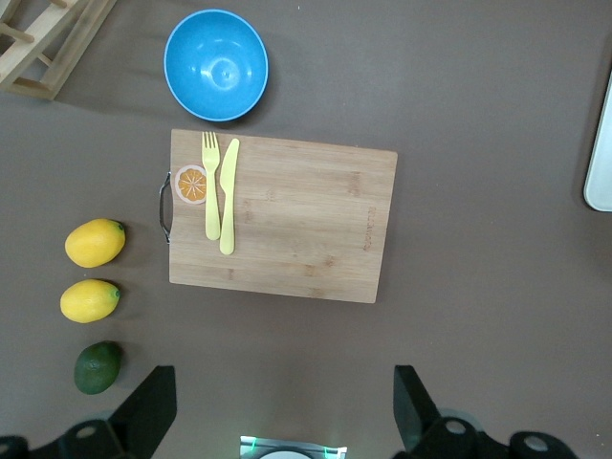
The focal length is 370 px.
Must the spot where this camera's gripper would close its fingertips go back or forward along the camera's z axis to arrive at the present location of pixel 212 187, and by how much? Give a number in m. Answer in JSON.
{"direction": "forward", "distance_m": 0.374}

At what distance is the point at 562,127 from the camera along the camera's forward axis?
1.759 ft

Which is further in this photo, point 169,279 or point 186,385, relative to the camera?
point 186,385

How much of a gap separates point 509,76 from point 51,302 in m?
0.784

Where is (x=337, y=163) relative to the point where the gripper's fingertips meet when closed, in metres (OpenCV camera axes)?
(0.051, -0.165, 0.376)

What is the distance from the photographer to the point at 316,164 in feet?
1.776

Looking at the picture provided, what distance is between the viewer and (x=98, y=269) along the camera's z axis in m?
0.584

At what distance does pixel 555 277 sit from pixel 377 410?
36.9 centimetres

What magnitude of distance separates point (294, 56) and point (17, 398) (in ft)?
2.405

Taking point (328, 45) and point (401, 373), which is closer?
point (401, 373)

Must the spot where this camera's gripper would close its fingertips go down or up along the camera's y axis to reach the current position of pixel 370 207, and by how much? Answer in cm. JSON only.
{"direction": "up", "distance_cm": 10.2}

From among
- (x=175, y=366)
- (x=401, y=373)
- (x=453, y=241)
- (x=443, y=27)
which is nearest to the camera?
(x=401, y=373)

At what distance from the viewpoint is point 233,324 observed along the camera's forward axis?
23.89 inches

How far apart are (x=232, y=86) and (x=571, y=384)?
736 millimetres

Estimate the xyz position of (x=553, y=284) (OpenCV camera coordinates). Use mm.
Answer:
(393, 82, 592)

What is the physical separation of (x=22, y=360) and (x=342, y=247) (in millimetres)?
575

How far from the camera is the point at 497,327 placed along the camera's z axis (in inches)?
23.98

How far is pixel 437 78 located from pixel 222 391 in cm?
60.4

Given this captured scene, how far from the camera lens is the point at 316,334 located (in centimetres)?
61.1

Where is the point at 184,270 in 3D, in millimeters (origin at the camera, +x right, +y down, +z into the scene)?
(-194, 57, 575)

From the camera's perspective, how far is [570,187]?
0.557 m

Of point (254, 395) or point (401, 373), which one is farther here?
point (254, 395)

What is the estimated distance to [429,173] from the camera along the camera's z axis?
552 mm

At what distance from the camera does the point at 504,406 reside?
2.109ft

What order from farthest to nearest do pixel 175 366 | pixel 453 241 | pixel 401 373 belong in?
pixel 175 366, pixel 453 241, pixel 401 373

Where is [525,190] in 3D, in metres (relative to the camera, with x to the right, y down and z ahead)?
(0.328, -0.065, 0.558)

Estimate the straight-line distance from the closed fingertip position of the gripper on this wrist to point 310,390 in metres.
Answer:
0.515
